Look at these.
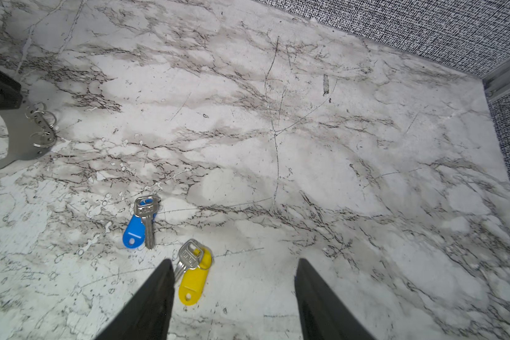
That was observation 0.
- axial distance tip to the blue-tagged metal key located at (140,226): 0.102m
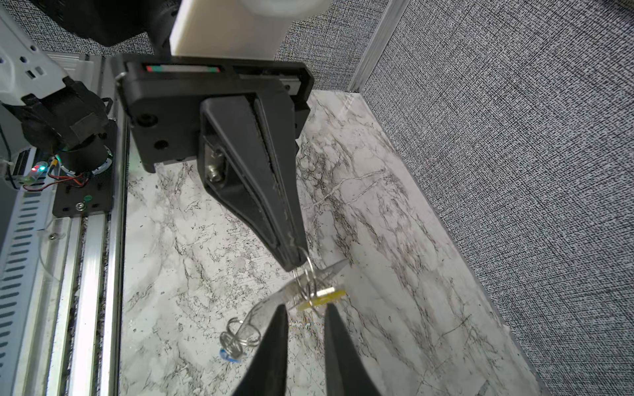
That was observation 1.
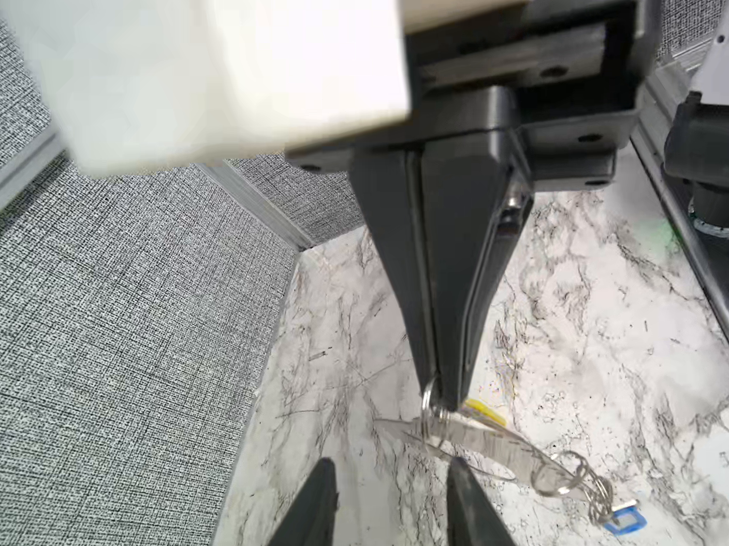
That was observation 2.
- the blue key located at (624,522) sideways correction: right 0.210m
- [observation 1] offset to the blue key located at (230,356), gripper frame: left 0.108m, down 0.254m and forward 0.123m
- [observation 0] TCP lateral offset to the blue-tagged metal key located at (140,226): left 0.099m
